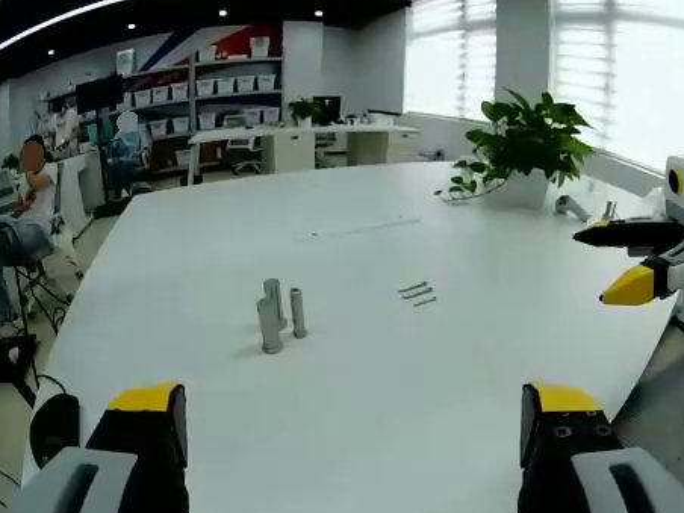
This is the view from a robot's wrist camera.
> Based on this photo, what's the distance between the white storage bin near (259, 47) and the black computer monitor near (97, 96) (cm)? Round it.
273
